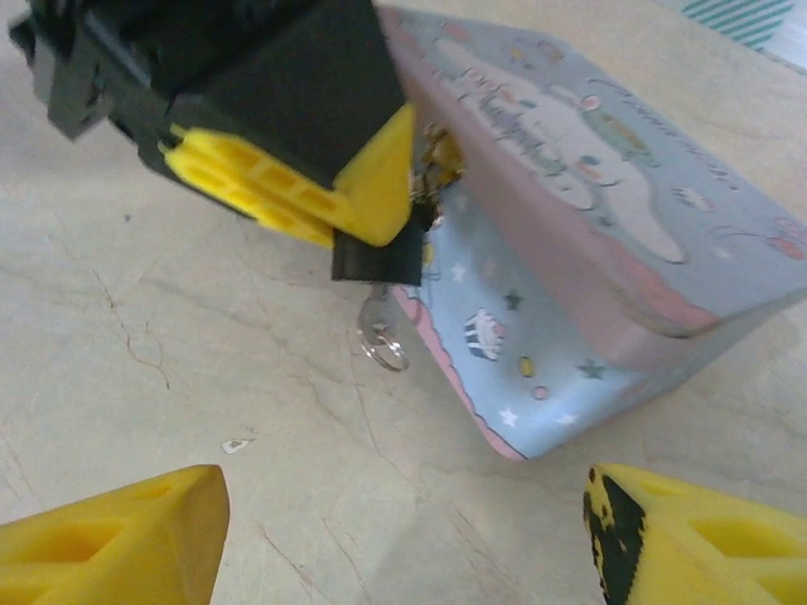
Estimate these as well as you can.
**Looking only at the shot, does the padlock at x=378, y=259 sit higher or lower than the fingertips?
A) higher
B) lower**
A

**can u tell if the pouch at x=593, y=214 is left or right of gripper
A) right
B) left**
A

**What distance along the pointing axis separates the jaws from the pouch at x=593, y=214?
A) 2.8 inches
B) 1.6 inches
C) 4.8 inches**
A

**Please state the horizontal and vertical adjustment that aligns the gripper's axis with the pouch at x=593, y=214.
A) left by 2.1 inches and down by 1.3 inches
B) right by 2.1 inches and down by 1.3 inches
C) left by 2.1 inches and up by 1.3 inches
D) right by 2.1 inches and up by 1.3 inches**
D

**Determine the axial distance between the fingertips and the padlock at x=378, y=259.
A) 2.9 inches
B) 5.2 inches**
A

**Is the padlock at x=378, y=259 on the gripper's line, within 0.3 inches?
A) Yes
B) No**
B

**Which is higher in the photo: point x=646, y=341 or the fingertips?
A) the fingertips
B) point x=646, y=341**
B

